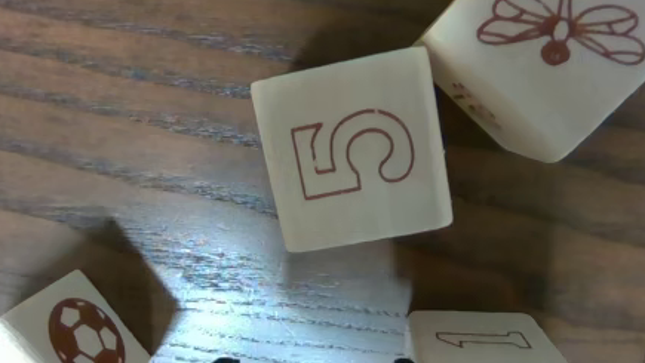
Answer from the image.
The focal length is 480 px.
I want to know how far the spot at <627, 258> is from the camera.
Close to 111 mm.

How far from the camera would you say the dragonfly cube @ <561, 36> is?
Its depth is about 76 mm.

distance the spot at <346, 209> and the spot at <589, 85>
Looks like 43 mm.

